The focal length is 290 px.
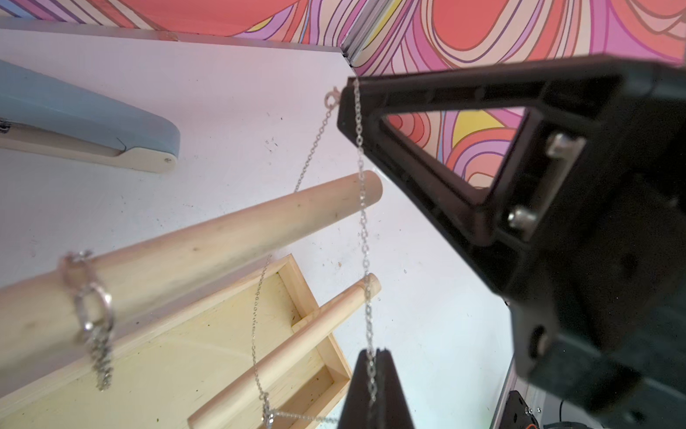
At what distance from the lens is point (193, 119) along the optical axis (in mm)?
402

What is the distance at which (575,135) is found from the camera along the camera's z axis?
2.69 inches

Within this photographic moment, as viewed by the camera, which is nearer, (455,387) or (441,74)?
(441,74)

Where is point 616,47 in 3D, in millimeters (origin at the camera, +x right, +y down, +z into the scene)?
(433, -247, 410)

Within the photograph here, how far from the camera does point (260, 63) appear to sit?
0.517 meters

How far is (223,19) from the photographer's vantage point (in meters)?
0.498

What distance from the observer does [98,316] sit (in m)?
0.076

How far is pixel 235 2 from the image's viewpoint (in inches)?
19.09

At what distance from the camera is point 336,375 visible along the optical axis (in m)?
0.342

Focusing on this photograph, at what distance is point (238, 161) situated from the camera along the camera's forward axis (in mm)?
410

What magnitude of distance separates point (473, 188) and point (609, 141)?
1.65 inches

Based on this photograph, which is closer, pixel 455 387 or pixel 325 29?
pixel 455 387

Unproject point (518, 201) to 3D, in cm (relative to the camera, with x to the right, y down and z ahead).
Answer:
(5.4, -0.4, 8.5)

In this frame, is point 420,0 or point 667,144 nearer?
point 667,144

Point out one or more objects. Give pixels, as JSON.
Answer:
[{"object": "necklace", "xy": [363, 239]}, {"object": "chunky chain", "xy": [86, 302]}]

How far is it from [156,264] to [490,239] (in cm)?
9.7

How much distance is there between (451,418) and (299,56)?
64.0cm

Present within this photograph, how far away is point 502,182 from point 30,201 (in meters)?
0.375
